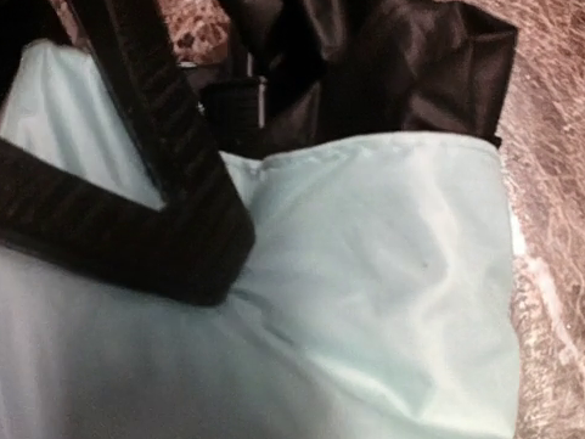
1. How far away from the viewer does the pale mint fabric at pixel (359, 322) sit? A rough figure will do. Write numbers in words.
Six centimetres
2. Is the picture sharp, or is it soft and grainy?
The picture is rather soft and grainy, with little fine detail.
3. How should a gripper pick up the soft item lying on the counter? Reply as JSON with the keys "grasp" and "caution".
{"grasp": "pinch a fold of the fabric and lift slowly", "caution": "the fabric is thin and slippery, so it may slide or change shape"}
4. How far apart, point to point, are the point at (456, 191) and the point at (400, 223)? A rough figure will do. Write numbers in words.
One centimetre
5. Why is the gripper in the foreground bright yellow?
It isn't yellow; it's black.
